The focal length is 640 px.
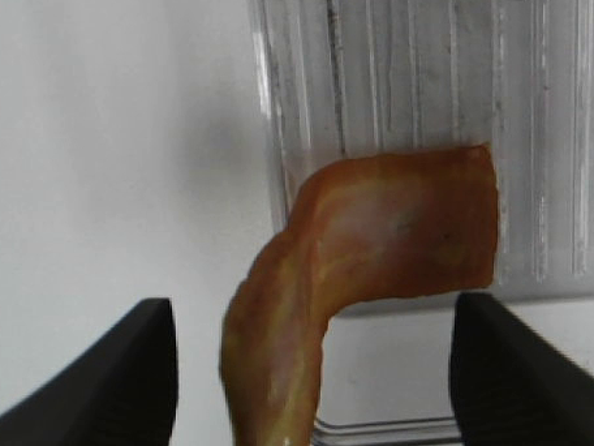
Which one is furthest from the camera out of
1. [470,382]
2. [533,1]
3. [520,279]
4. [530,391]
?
[520,279]

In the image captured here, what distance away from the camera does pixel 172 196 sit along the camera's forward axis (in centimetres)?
18.6

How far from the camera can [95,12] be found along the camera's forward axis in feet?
0.558

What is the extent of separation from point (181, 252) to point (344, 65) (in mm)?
72

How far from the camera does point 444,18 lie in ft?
0.553

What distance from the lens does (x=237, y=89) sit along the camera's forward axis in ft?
0.576

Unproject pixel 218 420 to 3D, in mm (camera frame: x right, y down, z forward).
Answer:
(-25, 62, 209)

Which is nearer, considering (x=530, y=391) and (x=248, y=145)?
(x=530, y=391)

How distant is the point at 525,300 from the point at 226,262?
0.090 m

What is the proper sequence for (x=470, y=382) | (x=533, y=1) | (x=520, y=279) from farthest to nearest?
1. (x=520, y=279)
2. (x=533, y=1)
3. (x=470, y=382)

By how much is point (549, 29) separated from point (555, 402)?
119mm

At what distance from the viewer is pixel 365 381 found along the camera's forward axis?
0.668 ft

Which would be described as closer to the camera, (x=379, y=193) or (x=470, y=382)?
(x=470, y=382)

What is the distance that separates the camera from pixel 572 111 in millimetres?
175

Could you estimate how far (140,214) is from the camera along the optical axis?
188mm

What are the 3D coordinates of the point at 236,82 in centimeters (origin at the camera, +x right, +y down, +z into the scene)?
(-1.7, -3.9, 17.5)

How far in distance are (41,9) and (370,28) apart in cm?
8.8

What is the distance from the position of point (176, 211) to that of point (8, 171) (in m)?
0.048

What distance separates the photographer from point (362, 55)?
172 millimetres

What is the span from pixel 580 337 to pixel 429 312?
0.154ft

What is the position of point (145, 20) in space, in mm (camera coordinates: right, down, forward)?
(-41, -54, 170)

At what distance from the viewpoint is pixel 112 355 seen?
9.6cm

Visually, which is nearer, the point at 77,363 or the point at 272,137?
the point at 77,363
